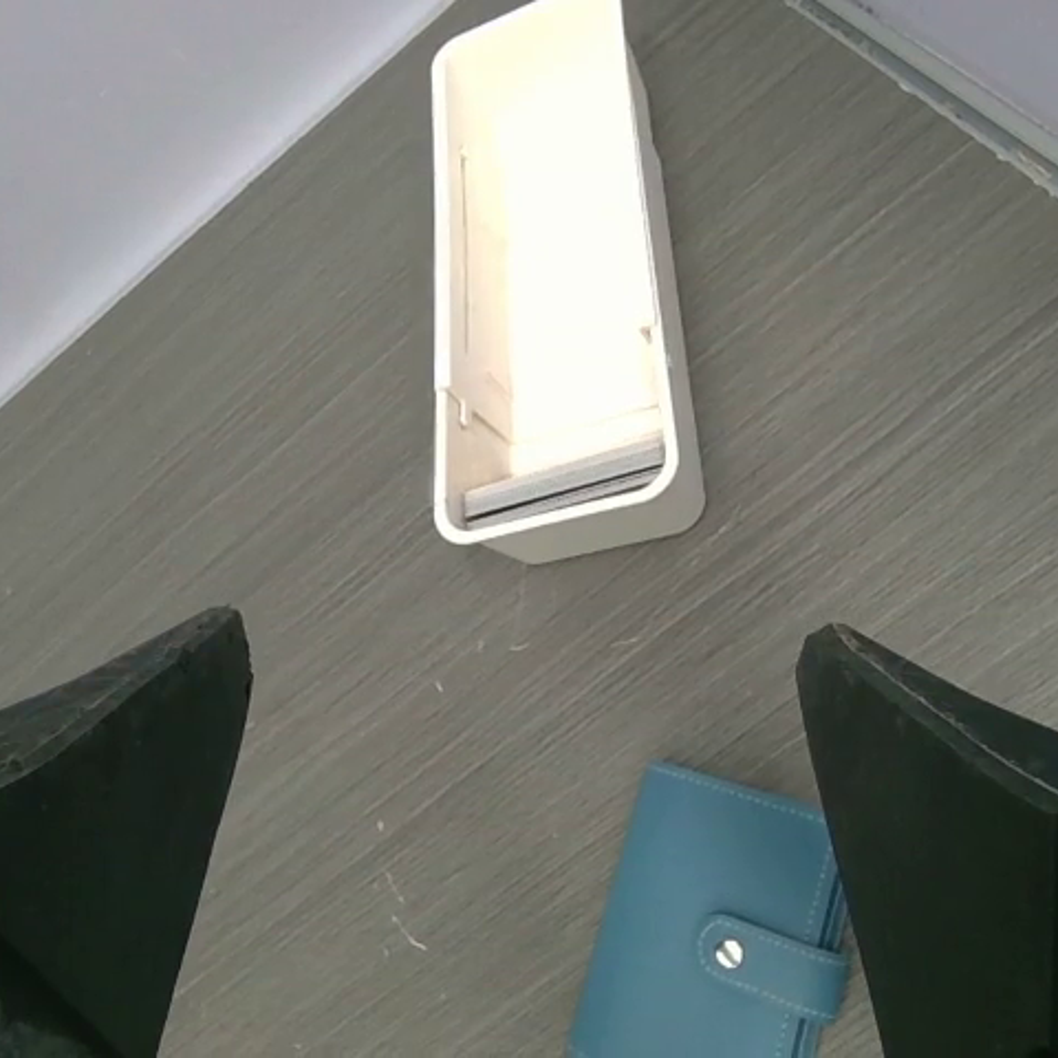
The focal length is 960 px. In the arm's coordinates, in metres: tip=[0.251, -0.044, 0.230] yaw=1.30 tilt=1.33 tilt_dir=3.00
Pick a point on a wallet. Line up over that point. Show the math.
Wallet: at (719, 964)
Where the gripper would land: (817, 811)
Gap right in the picture ≈ -0.032 m
Gap up in the picture ≈ -0.049 m
Picture right, in the arm's axes = (cos(yaw), sin(yaw)) = (cos(1.30), sin(1.30)) = (0.267, 0.964)
Picture up, in the arm's axes = (-sin(yaw), cos(yaw)) = (-0.964, 0.267)
Move = gap right × picture right + gap up × picture up = -0.032 × (0.267, 0.964) + (-0.049) × (-0.964, 0.267) = (0.039, -0.044) m
Target = tip + move = (0.251, -0.044) + (0.039, -0.044) = (0.290, -0.088) m
Length of the move = √(0.039² + (-0.044)²) = 0.059 m
Already lined up (within 0.02 m)? 0.059 ≥ 0.02, so no
